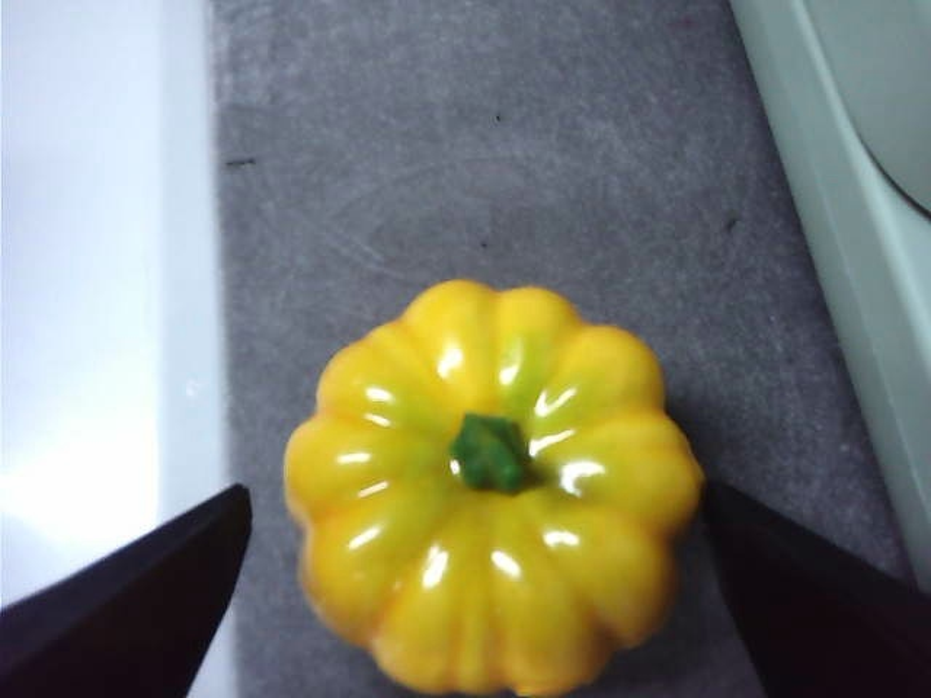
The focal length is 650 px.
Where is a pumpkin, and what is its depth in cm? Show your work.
Pixel: (486, 486)
Edges: (286, 482), (699, 493)
Apparent span = sqrt((699 - 286)^2 + (493 - 482)^2) = 413 px
Real span: about 7.4 cm
Distance = focal length * real span / apparent span = 650 * 7.4 / 413 = 11.6 cm
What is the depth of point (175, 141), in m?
0.204
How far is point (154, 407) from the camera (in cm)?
17.8
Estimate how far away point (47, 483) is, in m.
0.174
